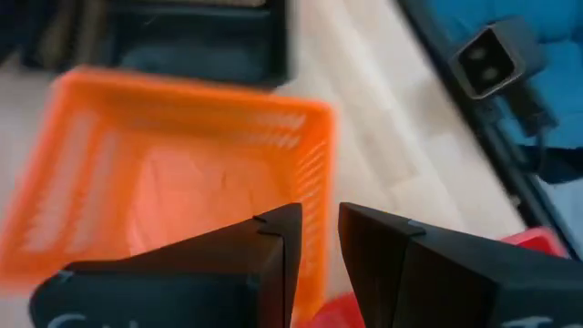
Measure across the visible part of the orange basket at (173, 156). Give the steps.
Physical size ≈ 14.7 cm
Edges: (26, 174), (328, 210)
Size in the image = √((328 − 26)² + (210 − 174)²) = 304 px
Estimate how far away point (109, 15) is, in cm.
22.5
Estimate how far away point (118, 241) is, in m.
0.183
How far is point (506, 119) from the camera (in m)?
0.232
